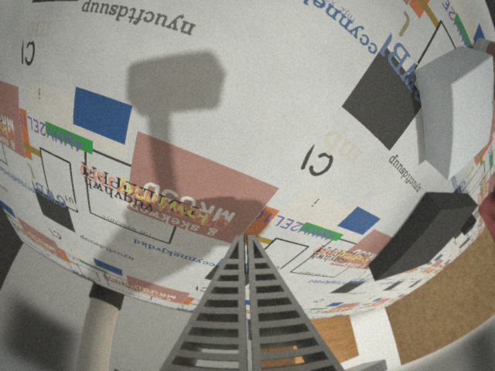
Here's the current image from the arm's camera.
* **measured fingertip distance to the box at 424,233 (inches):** 8.3
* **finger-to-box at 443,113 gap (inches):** 6.2
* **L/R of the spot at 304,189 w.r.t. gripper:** right
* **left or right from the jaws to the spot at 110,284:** left
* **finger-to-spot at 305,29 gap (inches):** 4.8
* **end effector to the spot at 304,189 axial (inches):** 1.8
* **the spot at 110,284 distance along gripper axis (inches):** 1.7
